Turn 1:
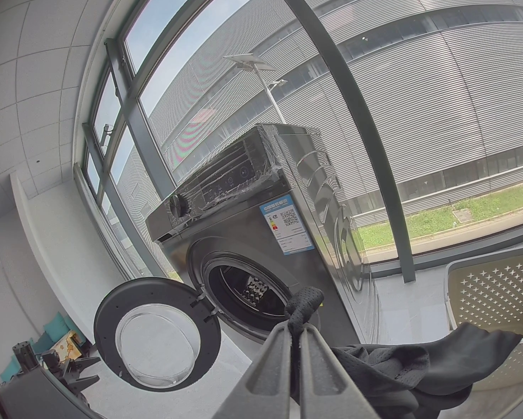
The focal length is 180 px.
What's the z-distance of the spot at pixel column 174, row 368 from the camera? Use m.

0.504 metres

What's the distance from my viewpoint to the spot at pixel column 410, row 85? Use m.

0.538 metres

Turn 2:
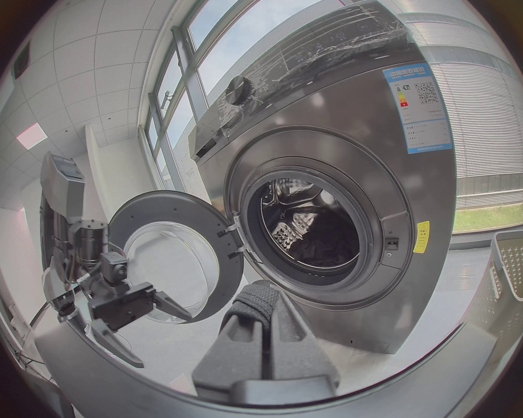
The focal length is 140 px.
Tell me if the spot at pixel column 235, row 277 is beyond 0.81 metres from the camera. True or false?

False

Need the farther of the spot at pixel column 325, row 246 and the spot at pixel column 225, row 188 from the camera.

The spot at pixel column 325, row 246

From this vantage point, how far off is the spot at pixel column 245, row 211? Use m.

0.384 metres

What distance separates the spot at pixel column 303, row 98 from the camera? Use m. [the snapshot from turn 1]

0.807 metres

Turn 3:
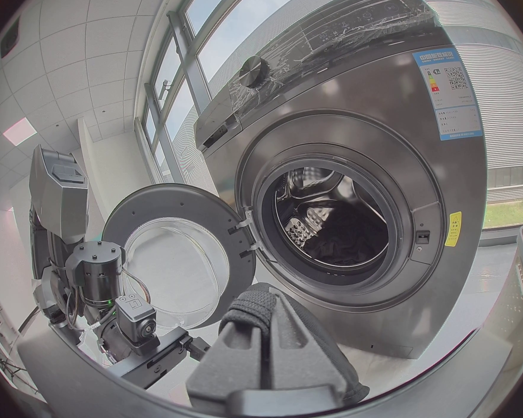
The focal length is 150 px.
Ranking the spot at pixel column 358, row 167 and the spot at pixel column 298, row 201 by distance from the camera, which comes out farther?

The spot at pixel column 298, row 201

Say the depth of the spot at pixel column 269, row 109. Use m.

0.241 metres

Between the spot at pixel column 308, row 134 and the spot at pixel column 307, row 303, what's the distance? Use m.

0.447 metres

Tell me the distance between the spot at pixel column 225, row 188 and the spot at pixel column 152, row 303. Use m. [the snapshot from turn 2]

0.319 metres

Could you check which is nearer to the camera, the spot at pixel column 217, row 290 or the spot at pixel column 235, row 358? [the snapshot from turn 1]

The spot at pixel column 217, row 290

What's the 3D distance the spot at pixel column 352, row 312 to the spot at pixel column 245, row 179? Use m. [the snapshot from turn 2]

0.427 metres

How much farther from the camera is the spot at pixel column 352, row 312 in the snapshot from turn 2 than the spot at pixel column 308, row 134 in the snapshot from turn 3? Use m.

0.047 metres

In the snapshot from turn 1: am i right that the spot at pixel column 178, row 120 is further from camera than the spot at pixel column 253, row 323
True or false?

True

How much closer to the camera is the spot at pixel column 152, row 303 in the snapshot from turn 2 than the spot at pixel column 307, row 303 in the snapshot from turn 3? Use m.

0.246 metres

